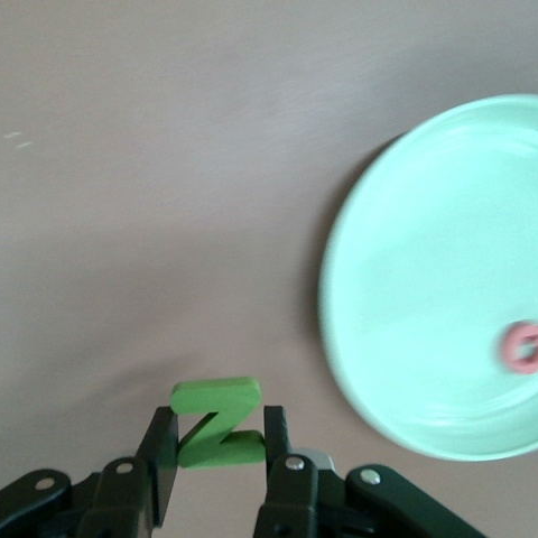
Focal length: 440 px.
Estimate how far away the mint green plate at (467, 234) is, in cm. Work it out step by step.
Real size ≈ 19.3 cm
Edges: (462, 105), (462, 460)
Size in the image = 460 − 105 = 355 px
Distance from the camera = focal length × real size ÷ size in the image = 440 × 19.3 ÷ 355 = 23.9 cm
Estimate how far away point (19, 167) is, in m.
0.214
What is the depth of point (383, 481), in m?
0.105
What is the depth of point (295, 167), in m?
0.232
